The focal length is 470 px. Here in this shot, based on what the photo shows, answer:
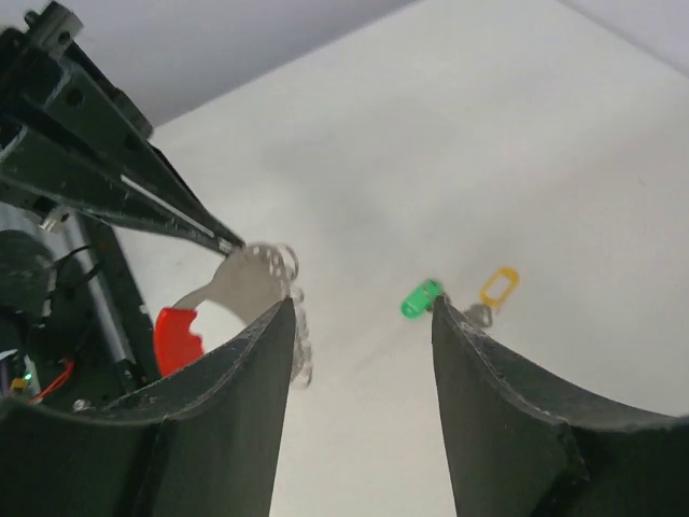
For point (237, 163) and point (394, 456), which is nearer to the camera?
point (394, 456)

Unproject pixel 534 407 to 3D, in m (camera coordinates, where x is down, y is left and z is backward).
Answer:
(0.022, -0.029, -0.068)

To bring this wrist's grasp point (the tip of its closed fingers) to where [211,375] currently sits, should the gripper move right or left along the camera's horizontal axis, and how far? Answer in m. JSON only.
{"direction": "left", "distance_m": 0.031}

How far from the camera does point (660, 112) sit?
535 mm

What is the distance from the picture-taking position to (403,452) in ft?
1.28

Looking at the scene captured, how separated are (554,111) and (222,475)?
60.0 centimetres

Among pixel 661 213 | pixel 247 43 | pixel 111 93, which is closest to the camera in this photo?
pixel 111 93

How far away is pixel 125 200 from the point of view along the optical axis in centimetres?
21.3

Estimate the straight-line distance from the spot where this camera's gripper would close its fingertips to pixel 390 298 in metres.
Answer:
0.32

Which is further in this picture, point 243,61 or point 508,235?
point 243,61

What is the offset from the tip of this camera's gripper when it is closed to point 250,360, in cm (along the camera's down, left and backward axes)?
(0.4, 2.5, 5.3)

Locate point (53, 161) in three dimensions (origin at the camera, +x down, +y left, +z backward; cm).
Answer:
(-3.8, 11.2, -18.4)

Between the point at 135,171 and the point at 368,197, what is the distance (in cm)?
34.5

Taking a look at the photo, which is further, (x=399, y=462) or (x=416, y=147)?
(x=416, y=147)

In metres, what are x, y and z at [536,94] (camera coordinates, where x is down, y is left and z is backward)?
(-0.210, -0.246, -0.579)

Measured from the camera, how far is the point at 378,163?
1.827ft

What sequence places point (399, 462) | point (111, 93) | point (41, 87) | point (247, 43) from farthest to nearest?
point (247, 43) → point (399, 462) → point (111, 93) → point (41, 87)

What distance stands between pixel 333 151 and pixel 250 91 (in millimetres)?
177

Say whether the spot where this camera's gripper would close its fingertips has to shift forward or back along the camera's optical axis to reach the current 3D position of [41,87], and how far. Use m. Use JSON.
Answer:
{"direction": "forward", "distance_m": 0.025}

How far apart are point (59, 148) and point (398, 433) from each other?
32.9 centimetres

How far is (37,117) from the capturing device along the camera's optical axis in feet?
0.59

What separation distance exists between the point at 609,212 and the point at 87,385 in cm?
55.5

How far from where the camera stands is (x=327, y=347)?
44.8 centimetres

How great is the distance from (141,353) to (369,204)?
11.32 inches

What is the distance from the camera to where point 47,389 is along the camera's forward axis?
1.483 ft

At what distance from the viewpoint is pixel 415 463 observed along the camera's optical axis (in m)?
0.39

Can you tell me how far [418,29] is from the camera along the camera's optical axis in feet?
2.22
